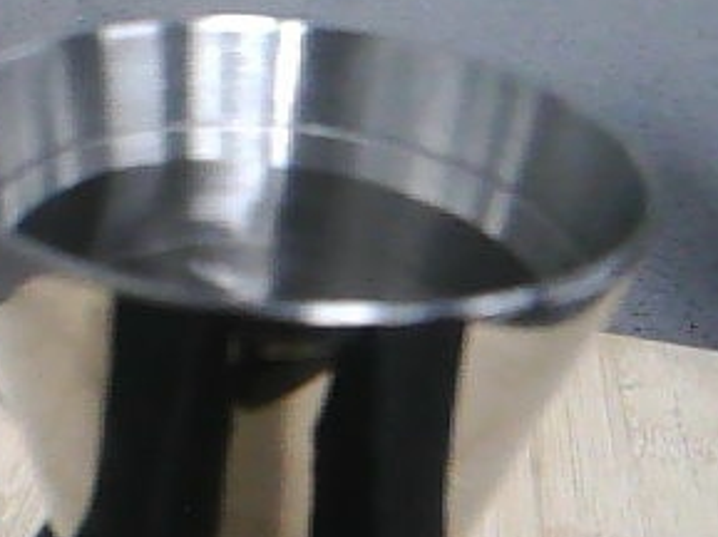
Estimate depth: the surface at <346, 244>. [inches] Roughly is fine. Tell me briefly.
The surface at <346, 244> is at a depth of 4 in.
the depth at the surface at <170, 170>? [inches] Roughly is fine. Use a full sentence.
The distance from the camera to the surface at <170, 170> is 4 in.
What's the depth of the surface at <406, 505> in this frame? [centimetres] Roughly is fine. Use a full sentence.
The camera is separated from the surface at <406, 505> by 8 cm.
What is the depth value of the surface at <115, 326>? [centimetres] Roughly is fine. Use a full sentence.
The z-distance from the camera to the surface at <115, 326> is 6 cm.
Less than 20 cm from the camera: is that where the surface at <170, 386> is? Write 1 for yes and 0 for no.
1
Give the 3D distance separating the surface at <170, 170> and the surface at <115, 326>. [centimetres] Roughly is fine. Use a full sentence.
A string stretched from the surface at <170, 170> to the surface at <115, 326> would measure 4 cm.
